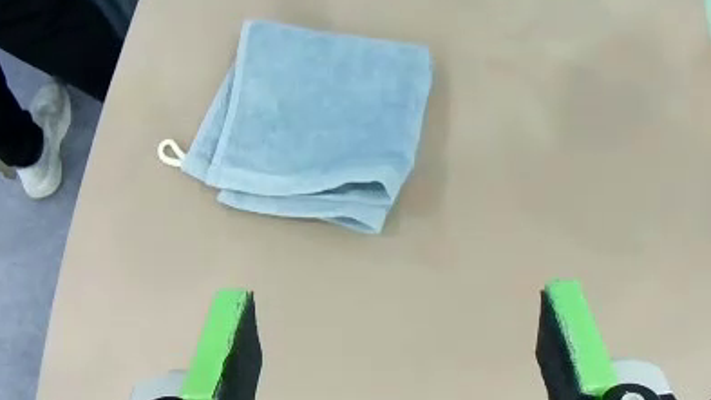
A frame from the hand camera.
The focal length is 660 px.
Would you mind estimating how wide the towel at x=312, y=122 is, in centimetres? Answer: Around 19.5 centimetres, I'd say.
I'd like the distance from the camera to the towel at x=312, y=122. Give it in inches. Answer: Close to 22.8 inches.
